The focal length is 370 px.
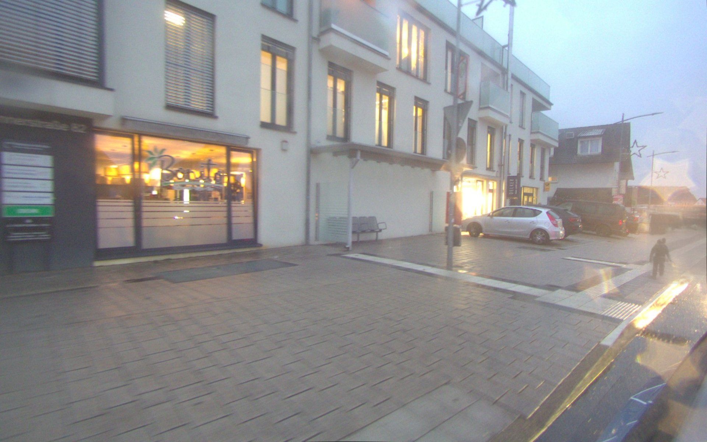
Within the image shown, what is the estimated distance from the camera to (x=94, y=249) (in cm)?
745

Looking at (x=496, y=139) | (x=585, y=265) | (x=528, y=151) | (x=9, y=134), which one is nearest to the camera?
(x=9, y=134)

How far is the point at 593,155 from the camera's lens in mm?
36261

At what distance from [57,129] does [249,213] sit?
4546 millimetres

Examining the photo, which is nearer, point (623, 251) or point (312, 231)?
point (312, 231)

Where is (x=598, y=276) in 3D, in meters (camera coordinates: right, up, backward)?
(5.33, -1.23, -7.81)

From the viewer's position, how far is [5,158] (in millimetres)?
6417

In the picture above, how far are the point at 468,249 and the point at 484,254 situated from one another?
791mm

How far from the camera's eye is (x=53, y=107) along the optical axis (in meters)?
6.58

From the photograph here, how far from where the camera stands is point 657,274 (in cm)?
841

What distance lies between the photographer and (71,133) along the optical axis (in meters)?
7.11

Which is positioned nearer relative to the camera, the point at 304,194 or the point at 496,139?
the point at 304,194

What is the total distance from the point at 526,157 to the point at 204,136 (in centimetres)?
2294

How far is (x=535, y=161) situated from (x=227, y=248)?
2504 centimetres

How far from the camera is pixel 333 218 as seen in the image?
12248 millimetres

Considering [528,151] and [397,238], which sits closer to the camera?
[397,238]

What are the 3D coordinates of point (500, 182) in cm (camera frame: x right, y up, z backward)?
(929, 203, -2234)

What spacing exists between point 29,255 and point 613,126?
4779 centimetres

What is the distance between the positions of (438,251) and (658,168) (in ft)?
143

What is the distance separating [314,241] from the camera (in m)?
11.8

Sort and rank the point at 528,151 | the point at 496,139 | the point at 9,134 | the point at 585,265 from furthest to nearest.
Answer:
the point at 528,151, the point at 496,139, the point at 585,265, the point at 9,134

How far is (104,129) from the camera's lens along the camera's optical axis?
25.4 feet

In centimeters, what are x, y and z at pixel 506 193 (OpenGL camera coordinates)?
(935, 135, -2171)
